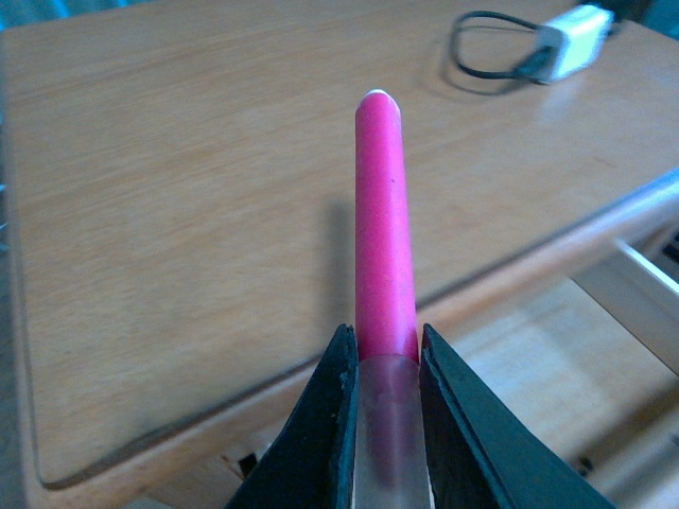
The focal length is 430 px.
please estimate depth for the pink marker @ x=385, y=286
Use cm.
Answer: 11.2 centimeters.
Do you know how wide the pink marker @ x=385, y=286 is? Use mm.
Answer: 16 millimeters.
